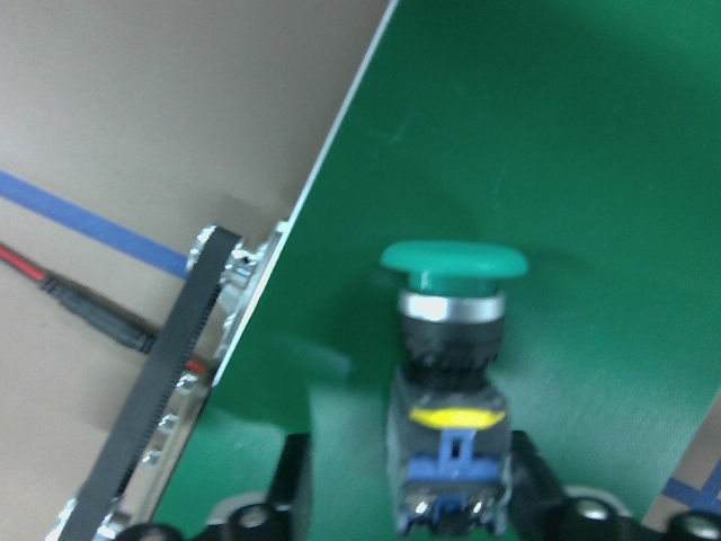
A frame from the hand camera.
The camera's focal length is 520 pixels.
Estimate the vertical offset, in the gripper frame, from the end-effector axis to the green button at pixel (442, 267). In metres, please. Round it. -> up: 0.06 meters
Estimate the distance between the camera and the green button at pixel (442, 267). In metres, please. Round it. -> around 0.15 meters
